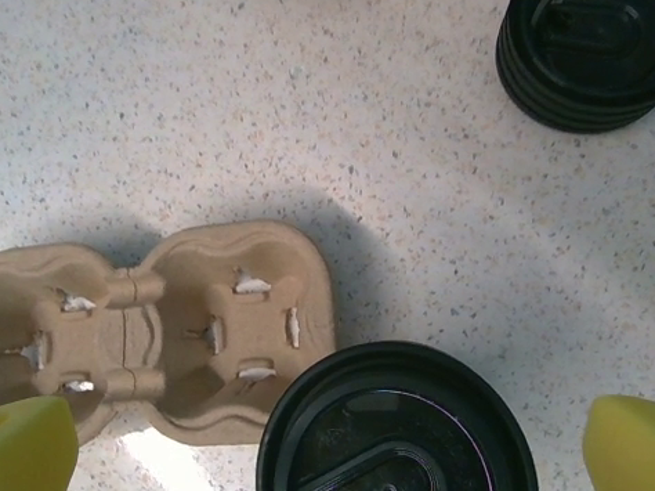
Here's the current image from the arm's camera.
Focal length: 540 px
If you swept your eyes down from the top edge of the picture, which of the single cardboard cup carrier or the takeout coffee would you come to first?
the single cardboard cup carrier
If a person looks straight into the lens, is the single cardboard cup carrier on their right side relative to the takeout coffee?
yes
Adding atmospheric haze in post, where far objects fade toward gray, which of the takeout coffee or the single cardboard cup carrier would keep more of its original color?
the takeout coffee
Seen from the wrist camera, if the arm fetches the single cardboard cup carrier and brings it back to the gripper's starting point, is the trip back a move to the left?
no
